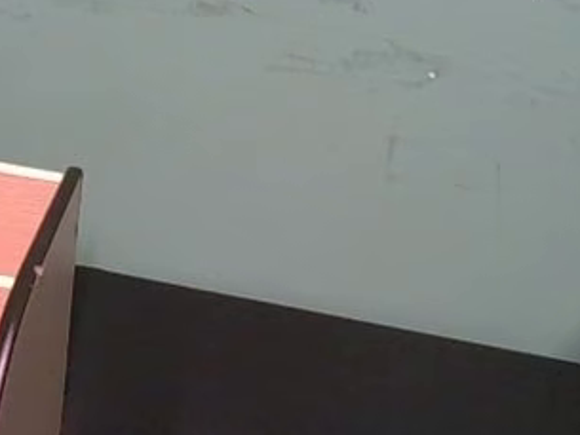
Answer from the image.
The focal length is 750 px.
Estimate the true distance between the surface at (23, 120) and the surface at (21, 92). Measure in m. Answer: About 0.017 metres
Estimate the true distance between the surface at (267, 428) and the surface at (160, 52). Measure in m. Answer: About 0.206 metres
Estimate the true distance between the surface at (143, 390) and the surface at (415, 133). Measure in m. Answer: About 0.205 metres
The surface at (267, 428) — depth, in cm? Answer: About 36.6 centimetres
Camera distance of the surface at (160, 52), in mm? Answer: About 404 millimetres
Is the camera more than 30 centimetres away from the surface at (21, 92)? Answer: Yes
